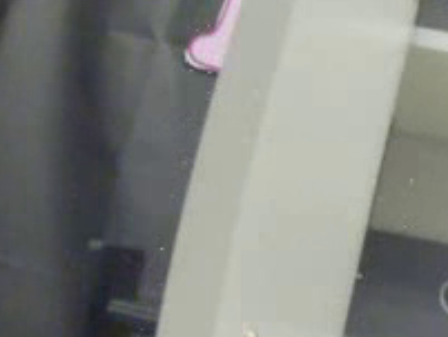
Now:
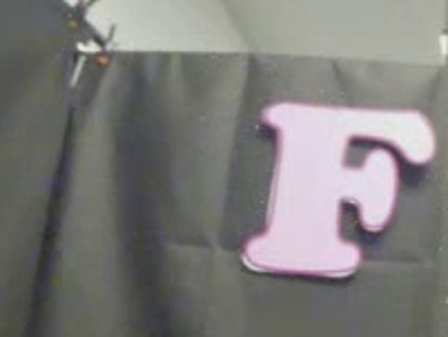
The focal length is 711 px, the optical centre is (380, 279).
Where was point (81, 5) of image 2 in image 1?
out of view
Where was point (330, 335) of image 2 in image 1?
hidden
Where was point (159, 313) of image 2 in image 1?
[90, 102]
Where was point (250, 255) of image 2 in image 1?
[193, 51]
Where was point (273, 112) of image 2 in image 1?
out of view
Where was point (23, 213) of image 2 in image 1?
out of view
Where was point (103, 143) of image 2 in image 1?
out of view
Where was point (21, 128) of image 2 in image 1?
out of view
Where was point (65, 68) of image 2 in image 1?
out of view
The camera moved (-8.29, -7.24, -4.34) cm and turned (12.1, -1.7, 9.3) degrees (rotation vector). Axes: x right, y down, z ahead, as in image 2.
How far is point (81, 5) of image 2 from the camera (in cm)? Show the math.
In image 1: out of view, so can't triangulate
Depth by eye ≈ 122.4 cm
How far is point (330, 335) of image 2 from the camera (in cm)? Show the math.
In image 1: hidden, so can't triangulate
Depth by eye ≈ 102.3 cm
